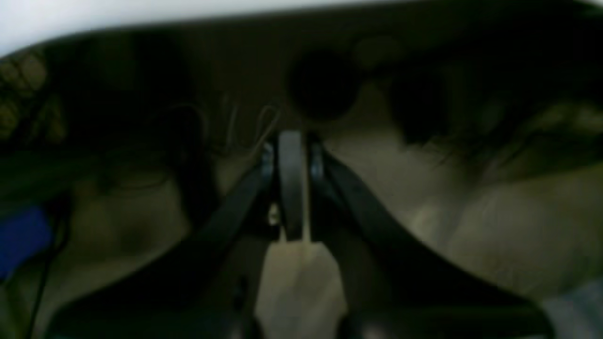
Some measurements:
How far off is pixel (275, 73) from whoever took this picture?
Approximately 473 mm.
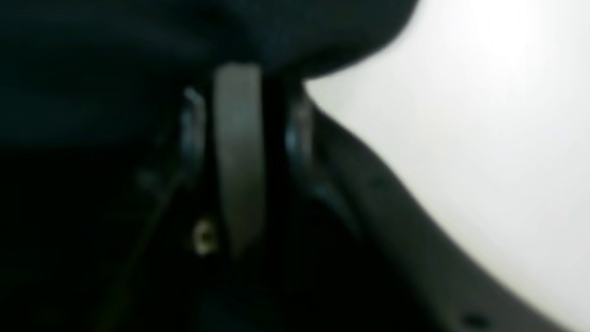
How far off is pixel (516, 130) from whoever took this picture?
Approximately 180 mm.
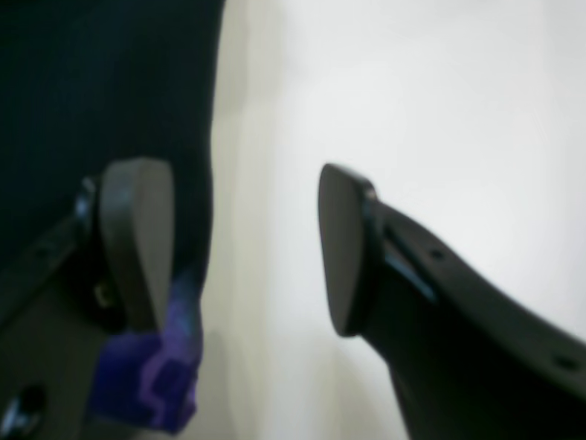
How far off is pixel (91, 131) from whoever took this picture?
Approximately 144 mm.
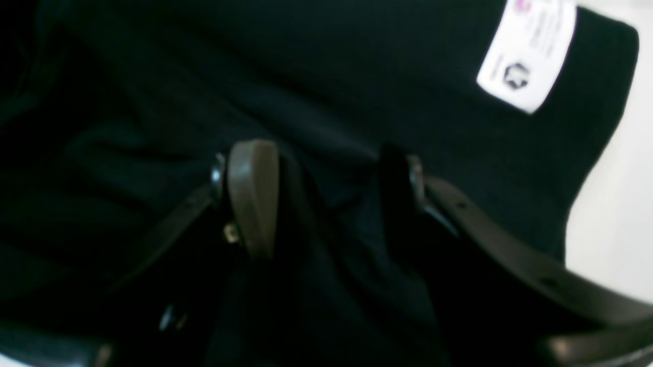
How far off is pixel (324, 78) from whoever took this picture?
Approximately 113 mm.
